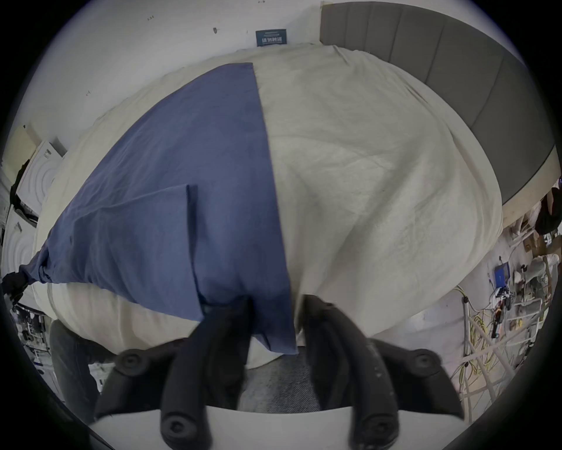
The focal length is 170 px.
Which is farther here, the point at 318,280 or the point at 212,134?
the point at 212,134

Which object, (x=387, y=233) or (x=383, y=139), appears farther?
(x=383, y=139)

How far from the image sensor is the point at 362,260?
0.113 meters

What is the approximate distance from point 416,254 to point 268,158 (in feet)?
0.527

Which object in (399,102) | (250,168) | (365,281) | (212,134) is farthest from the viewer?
(399,102)

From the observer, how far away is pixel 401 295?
0.337ft

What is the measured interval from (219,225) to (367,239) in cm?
11.7

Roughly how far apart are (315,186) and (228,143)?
0.105 meters

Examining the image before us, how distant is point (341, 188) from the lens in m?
0.133

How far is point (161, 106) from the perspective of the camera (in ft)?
0.715

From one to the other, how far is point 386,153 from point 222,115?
0.208 meters

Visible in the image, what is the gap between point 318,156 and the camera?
0.148 m

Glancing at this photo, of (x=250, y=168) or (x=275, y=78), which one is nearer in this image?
(x=250, y=168)

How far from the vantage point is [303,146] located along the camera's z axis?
0.154 m

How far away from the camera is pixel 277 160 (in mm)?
148

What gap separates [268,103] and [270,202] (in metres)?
0.162

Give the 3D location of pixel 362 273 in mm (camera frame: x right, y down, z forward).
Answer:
(60, 36, 111)

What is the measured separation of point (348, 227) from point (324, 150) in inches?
3.24

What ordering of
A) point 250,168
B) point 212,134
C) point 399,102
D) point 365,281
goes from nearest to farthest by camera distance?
point 365,281, point 250,168, point 212,134, point 399,102

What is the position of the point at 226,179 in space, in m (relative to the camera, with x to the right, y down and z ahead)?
(-0.050, -0.042, 0.143)

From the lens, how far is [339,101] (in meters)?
0.195

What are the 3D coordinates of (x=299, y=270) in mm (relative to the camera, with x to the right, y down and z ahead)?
(13, 32, 116)

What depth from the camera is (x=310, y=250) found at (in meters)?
0.119
